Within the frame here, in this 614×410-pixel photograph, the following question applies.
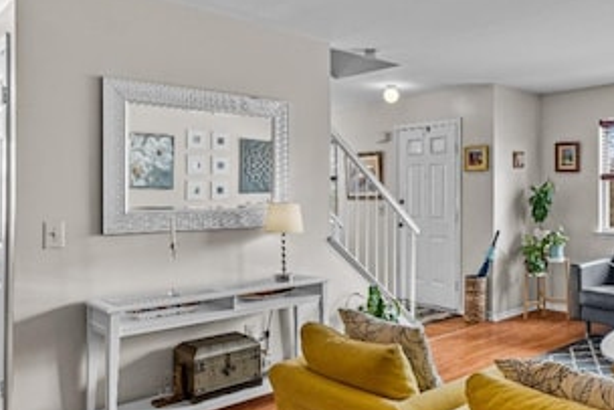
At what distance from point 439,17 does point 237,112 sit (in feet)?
4.79

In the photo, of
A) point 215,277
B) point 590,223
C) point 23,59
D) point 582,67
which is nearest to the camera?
point 23,59

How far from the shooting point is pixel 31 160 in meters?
3.38

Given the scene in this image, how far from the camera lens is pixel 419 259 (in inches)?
260

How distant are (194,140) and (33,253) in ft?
3.51

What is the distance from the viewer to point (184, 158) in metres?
3.84

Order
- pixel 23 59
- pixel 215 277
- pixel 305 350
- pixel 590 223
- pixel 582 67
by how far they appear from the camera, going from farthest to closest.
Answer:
pixel 590 223 > pixel 582 67 > pixel 215 277 > pixel 23 59 > pixel 305 350

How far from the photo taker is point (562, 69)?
4981mm

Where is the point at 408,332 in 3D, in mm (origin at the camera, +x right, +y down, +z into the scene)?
(417, 507, 2314)

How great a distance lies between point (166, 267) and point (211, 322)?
18.4 inches

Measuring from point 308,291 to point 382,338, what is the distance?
5.60 feet

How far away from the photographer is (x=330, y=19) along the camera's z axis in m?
3.89

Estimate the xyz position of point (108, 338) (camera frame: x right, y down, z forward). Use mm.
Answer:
(-959, 668, 3232)

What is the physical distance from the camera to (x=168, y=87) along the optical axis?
3717 millimetres

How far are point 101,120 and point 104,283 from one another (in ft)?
3.00

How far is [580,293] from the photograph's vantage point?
15.8ft

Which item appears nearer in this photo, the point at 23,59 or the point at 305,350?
the point at 305,350

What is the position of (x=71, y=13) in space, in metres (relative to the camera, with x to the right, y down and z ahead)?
(-1.21, -1.03, 3.44)

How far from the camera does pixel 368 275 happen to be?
467 cm

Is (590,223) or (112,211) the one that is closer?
(112,211)

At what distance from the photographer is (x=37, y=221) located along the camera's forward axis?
3.40 m

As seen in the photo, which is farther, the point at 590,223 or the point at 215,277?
the point at 590,223

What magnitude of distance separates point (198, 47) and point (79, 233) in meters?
1.32
